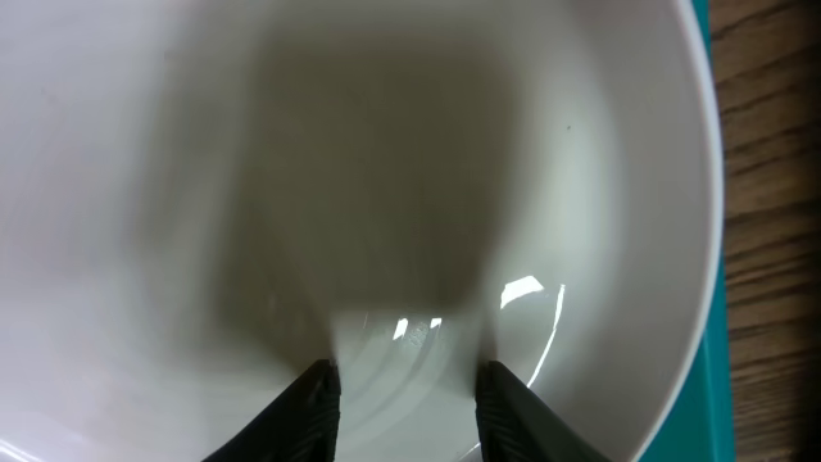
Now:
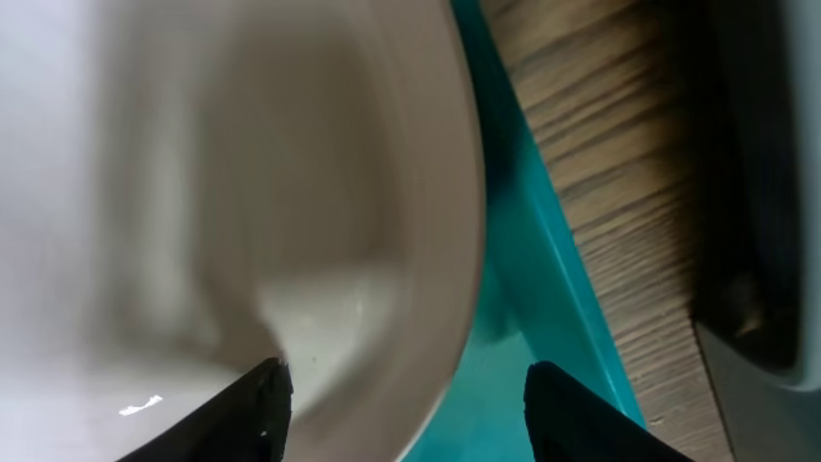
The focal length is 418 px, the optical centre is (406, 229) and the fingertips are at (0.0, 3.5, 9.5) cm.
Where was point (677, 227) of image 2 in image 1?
[803, 387]
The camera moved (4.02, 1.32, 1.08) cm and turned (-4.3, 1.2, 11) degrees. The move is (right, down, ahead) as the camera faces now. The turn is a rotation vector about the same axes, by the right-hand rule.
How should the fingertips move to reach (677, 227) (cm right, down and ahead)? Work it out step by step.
Match in image 1: (803, 387)
Lens distortion: small
With the camera's turn undone = (803, 387) rotated by (4.3, -1.2, -11) degrees = (799, 276)
Disparity in x = 799 − 677 = 122 px
Pixels from centre = 799 − 406 = 393 px
Depth = (focal length × move right − pixels from centre × move ahead) / disparity = (418 × 4.02 − 393 × 1.08) / 122 = (1680.36 − 424.44) / 122 = 1255.92 / 122 = 10.3 cm
Right of the camera = (x − centre x) × depth / focal length = (677 − 406) × 10.3 / 418 = 6.7 cm
Down from the camera = (y − centre y) × depth / focal length = (227 − 229) × 10.3 / 418 = 0.0 cm
From the fingertips = (right, down, depth) − fingertips = (6.7, 0.0, 10.3) − (0.0, 3.5, 9.5) = (6.7, -3.5, 0.8) cm
Between the fingers? no
